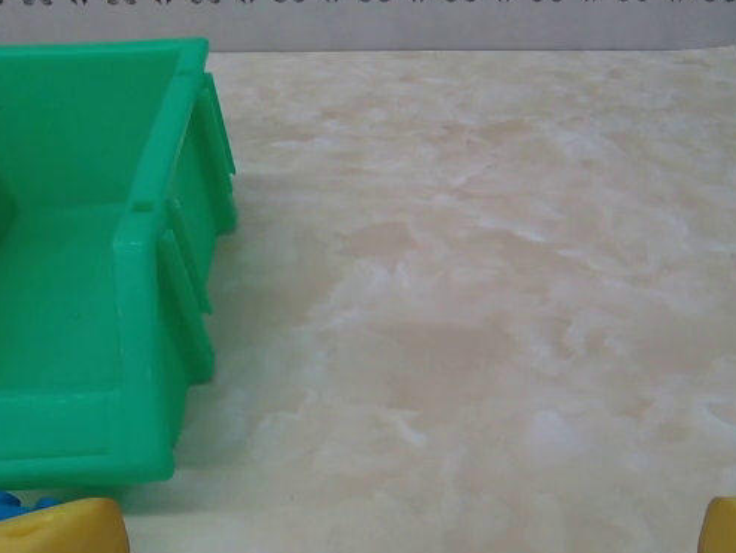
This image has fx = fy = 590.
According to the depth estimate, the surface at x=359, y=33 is 0.44m from the camera.
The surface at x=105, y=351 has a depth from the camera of 0.23m.
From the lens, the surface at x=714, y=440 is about 0.19m away.
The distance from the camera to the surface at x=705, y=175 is 0.30m.
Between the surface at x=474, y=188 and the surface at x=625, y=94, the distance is 0.15m.
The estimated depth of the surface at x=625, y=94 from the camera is 0.37m.
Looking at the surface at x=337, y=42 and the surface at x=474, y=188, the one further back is the surface at x=337, y=42.
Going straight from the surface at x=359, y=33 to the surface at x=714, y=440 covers 0.36m.
